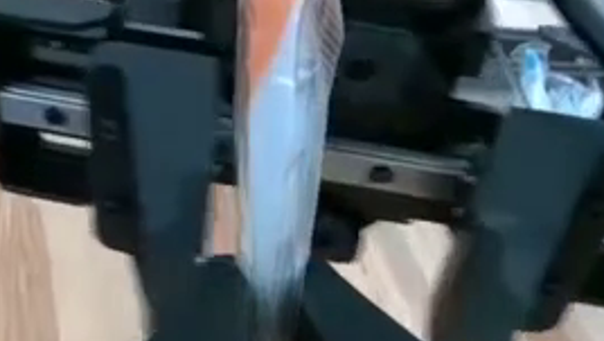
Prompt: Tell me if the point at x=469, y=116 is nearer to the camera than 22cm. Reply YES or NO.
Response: YES

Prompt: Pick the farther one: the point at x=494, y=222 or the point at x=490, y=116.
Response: point at x=490, y=116

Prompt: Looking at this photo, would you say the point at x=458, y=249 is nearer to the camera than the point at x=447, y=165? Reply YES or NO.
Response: YES

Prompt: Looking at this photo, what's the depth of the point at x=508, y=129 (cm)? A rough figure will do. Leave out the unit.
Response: 15

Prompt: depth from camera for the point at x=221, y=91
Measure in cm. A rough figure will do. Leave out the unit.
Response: 16

